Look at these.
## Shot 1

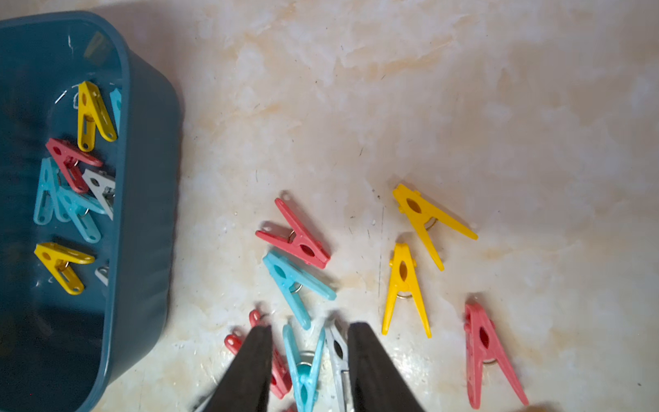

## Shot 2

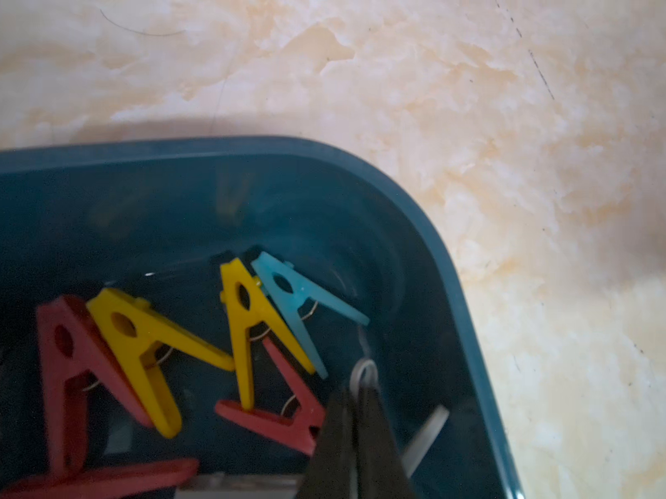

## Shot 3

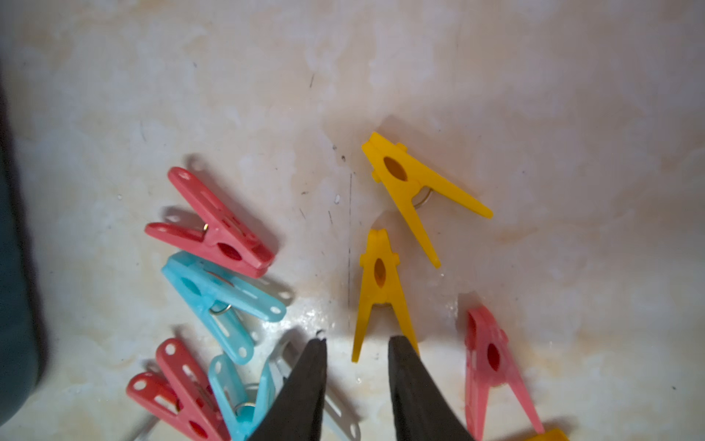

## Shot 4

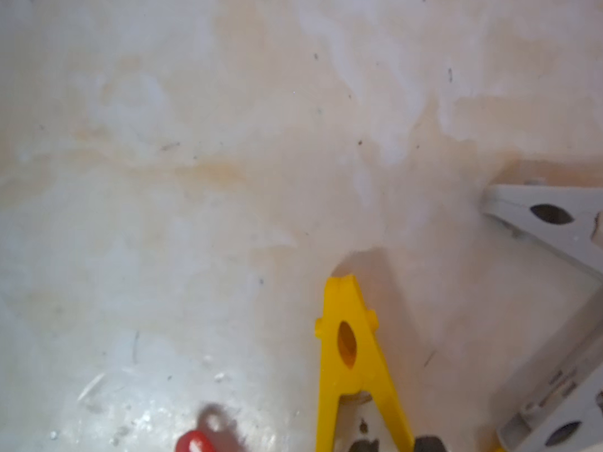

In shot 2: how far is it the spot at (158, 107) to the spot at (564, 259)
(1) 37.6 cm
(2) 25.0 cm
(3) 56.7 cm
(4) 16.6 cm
(2)
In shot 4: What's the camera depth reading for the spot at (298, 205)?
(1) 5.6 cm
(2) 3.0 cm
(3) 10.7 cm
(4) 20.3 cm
(3)
